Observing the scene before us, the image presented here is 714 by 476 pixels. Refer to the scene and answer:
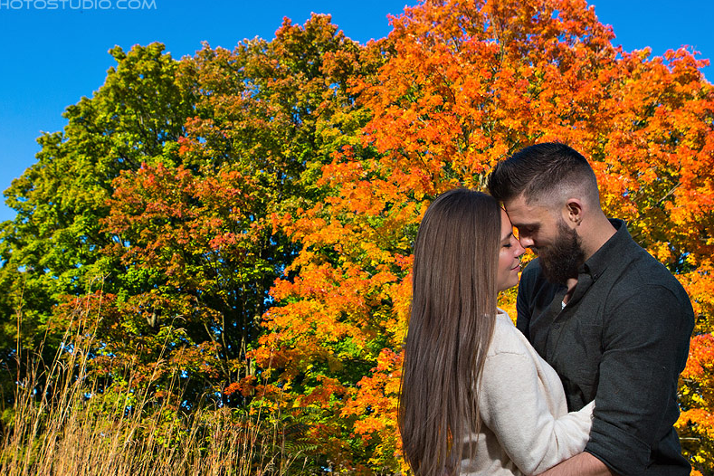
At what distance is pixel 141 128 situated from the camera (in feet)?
61.2

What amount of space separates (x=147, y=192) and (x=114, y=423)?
1188cm

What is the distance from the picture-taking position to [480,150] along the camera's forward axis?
35.0 ft

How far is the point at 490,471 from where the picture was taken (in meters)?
1.78

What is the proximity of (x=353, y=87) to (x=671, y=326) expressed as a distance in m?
12.0

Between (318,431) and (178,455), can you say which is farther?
(318,431)

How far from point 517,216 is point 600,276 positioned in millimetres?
300

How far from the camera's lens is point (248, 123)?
1714 centimetres

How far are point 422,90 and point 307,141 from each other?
5.83 meters

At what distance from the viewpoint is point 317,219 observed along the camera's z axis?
1198 centimetres

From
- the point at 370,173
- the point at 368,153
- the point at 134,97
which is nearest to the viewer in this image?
the point at 370,173

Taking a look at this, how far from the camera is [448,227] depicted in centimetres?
187

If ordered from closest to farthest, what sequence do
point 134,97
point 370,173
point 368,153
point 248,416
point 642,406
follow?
point 642,406 < point 248,416 < point 370,173 < point 368,153 < point 134,97

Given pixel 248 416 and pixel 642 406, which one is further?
pixel 248 416

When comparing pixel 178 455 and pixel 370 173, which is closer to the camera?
pixel 178 455

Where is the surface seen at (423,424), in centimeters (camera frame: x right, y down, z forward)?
(17, 48, 179)

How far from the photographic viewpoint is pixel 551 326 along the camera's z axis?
81.3 inches

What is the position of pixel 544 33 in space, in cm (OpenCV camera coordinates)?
(323, -353, 1245)

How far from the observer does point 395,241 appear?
11.3m

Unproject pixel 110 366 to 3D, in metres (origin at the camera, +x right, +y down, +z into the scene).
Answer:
(-2.55, 1.33, 7.22)

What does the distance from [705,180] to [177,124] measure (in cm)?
1324

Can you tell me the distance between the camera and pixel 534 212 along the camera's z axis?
2073 mm

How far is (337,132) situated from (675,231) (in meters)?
7.25
